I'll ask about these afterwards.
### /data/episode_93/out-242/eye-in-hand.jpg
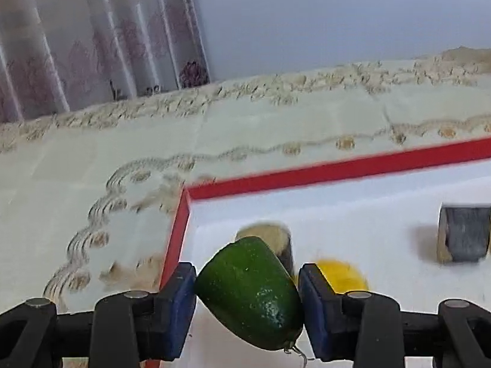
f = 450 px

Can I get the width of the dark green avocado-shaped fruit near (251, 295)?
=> 1.0 inches.
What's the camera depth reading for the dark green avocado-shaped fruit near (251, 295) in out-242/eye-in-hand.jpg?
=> 5.1 inches.
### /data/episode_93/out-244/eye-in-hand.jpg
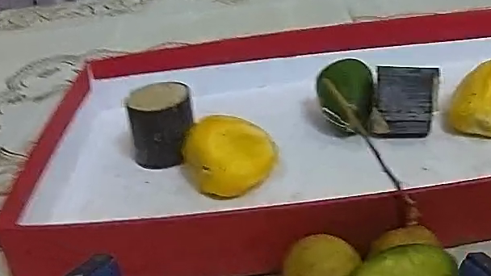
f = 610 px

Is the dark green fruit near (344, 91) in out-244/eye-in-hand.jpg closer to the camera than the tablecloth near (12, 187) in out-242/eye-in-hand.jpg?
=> Yes.
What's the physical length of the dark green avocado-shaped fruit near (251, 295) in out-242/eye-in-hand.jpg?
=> 1.5 inches.
